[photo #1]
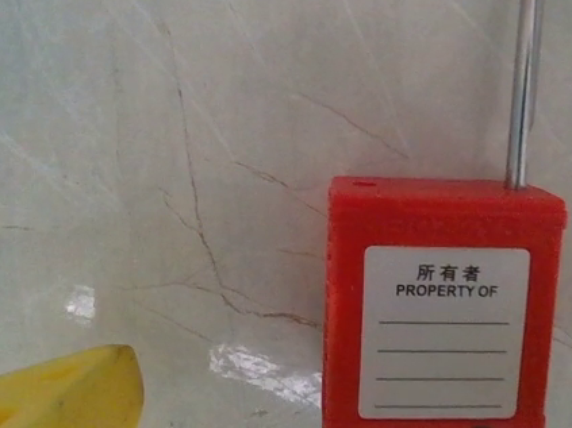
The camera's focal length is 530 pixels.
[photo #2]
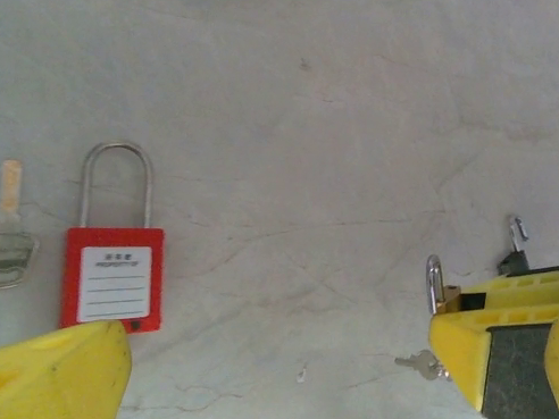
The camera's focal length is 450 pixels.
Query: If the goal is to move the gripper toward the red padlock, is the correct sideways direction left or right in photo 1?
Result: Right
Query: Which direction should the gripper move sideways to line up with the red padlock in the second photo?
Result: Left
